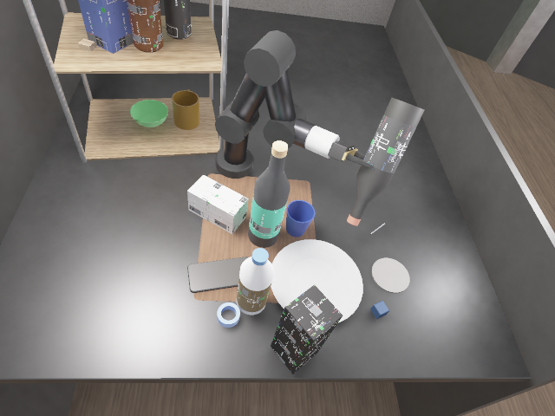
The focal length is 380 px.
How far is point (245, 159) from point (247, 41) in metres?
0.70

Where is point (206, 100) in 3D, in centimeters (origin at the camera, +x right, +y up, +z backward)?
(-23.1, 35.2, -124.8)

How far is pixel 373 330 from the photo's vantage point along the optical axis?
843 millimetres

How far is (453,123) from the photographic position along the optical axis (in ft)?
3.93

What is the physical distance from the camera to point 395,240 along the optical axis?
1.01 meters

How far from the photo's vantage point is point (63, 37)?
89.9 centimetres

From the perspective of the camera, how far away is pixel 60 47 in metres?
0.88

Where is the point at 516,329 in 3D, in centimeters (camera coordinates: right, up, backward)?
(56.0, -28.6, -89.7)

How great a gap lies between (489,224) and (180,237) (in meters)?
0.80

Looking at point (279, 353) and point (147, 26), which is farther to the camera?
point (147, 26)

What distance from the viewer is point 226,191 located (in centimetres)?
92.9

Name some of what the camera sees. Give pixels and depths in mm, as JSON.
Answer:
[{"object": "box", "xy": [304, 328], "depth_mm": 619}, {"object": "plate", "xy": [319, 270], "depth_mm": 913}, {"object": "mug", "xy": [186, 113], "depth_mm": 1102}, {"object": "bowl", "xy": [149, 113], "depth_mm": 1161}]

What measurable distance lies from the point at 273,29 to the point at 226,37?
0.87 meters

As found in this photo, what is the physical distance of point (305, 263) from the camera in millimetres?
921

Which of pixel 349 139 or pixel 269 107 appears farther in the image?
pixel 349 139

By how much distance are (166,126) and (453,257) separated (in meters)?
0.89

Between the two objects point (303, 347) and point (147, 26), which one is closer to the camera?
point (303, 347)

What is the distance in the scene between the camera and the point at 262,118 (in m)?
1.24
